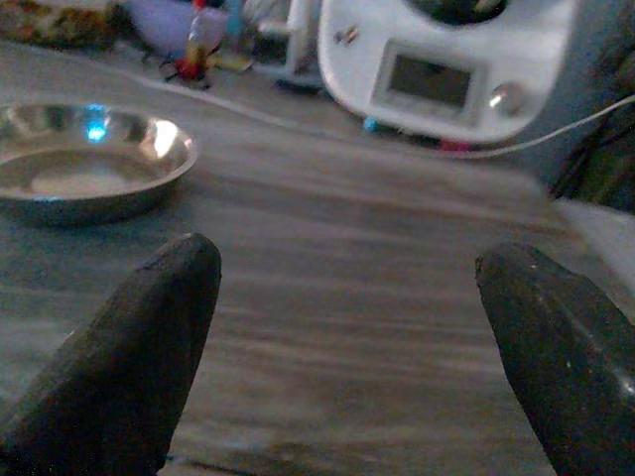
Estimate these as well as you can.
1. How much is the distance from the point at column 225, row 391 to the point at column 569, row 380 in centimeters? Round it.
11 centimeters
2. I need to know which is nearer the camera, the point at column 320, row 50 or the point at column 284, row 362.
the point at column 284, row 362
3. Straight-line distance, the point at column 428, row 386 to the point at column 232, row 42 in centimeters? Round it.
58 centimeters
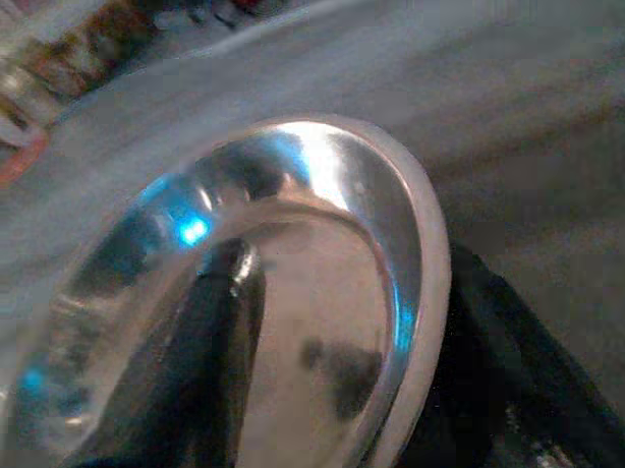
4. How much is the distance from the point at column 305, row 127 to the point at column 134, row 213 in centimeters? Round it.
9 centimeters
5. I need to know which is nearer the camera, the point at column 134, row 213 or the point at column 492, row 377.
the point at column 492, row 377
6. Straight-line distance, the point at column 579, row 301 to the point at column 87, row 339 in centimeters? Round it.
17 centimeters
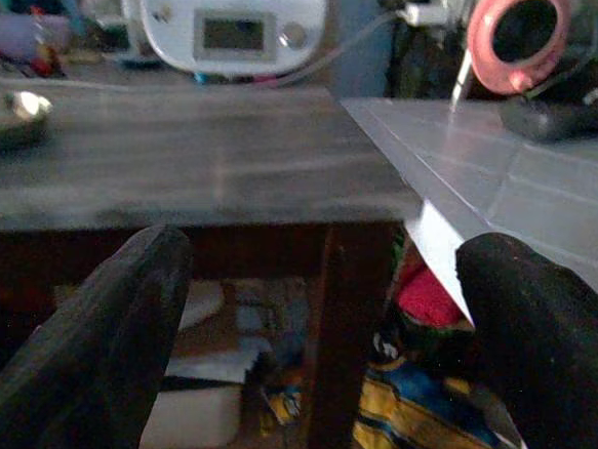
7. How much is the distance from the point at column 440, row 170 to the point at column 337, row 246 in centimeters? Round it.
13 centimeters
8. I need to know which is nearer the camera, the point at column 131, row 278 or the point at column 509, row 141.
the point at column 131, row 278
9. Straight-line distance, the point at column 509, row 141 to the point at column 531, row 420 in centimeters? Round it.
45 centimeters
